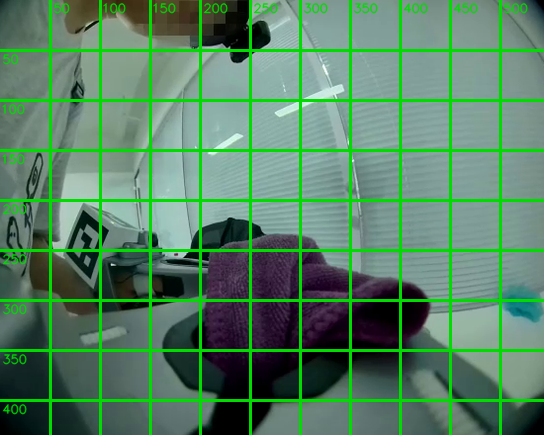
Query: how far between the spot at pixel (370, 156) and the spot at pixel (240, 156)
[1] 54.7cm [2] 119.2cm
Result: 1
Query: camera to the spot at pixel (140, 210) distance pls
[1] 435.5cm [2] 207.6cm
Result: 2
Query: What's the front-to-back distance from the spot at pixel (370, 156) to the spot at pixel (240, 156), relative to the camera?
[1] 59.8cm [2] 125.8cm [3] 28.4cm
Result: 3
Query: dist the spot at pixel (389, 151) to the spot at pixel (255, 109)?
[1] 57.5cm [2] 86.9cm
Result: 1
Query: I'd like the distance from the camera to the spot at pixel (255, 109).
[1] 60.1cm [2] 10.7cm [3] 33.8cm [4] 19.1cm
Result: 1
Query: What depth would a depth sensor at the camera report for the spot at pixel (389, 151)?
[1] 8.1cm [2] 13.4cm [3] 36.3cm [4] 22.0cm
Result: 3
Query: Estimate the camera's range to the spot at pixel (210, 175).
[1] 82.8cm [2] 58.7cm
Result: 1
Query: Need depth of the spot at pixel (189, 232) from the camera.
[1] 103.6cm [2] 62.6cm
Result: 1
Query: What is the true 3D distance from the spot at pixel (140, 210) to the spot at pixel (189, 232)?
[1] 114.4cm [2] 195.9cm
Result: 2
